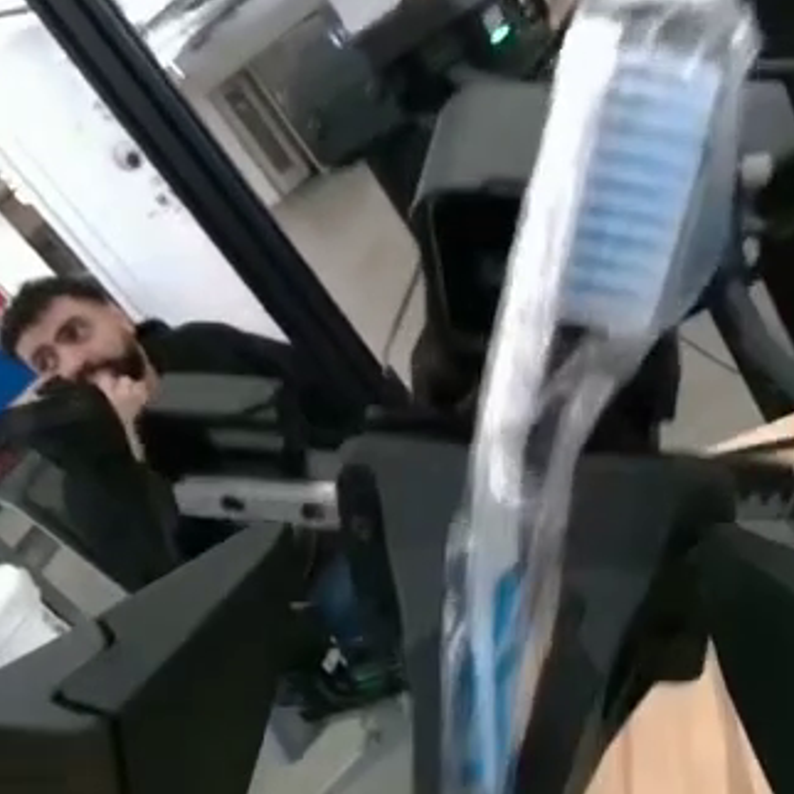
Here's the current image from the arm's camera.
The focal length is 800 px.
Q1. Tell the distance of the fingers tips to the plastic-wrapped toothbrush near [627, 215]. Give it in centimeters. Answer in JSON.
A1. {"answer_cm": 4.9}

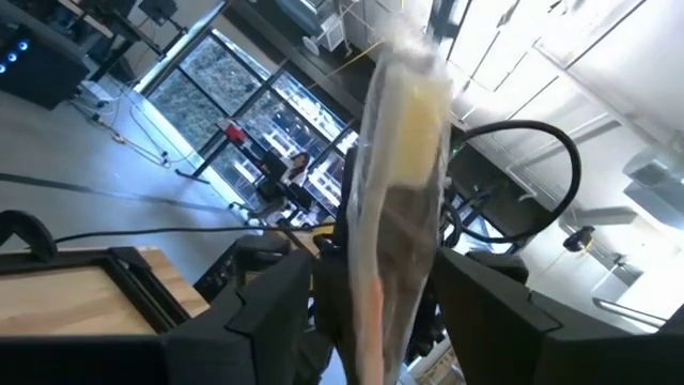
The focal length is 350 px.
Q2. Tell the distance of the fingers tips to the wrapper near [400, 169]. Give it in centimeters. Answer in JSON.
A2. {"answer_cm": 3.1}

